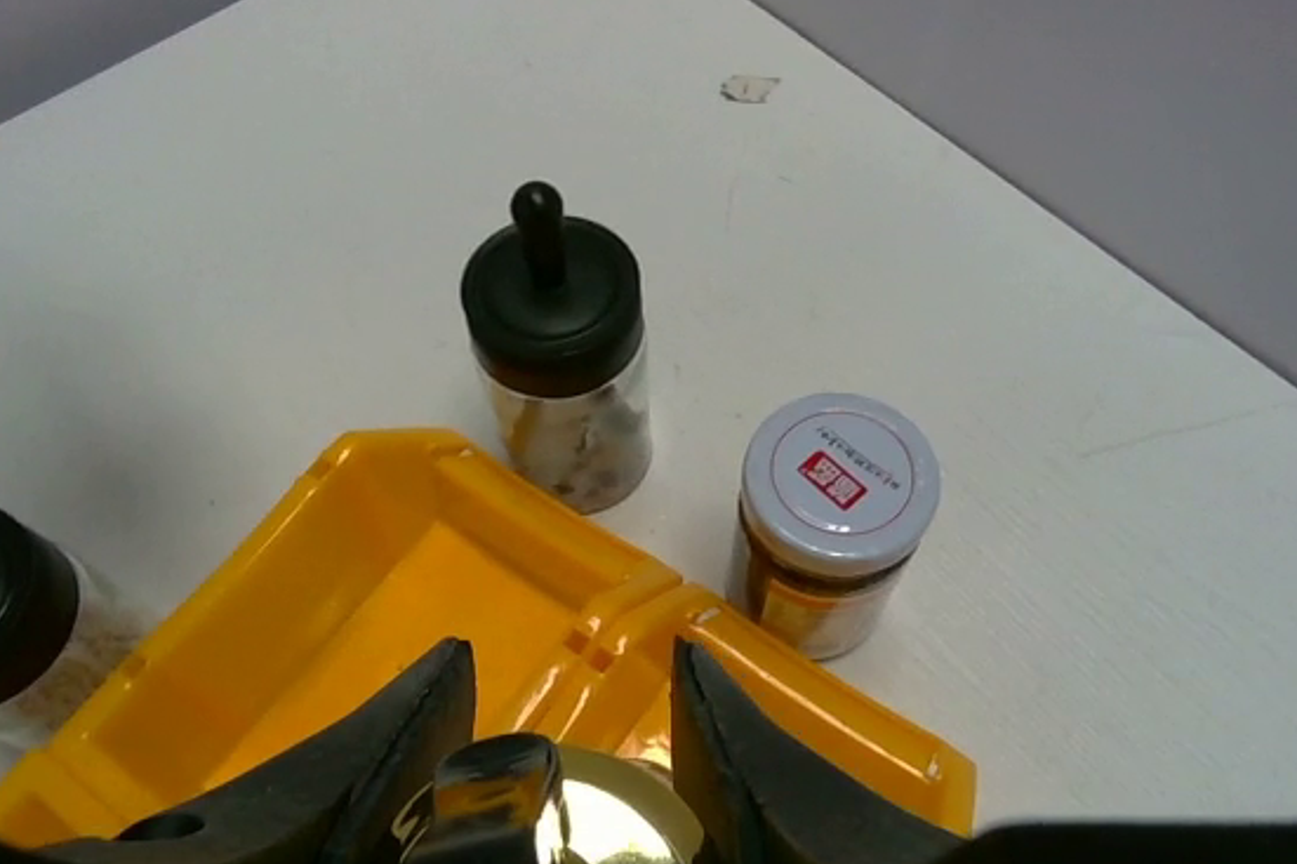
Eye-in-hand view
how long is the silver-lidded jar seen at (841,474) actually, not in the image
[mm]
88
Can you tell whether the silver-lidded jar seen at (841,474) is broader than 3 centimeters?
yes
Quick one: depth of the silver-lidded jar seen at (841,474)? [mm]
289
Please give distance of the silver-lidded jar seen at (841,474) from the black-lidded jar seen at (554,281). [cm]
11.2
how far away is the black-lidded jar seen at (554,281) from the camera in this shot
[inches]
11.9
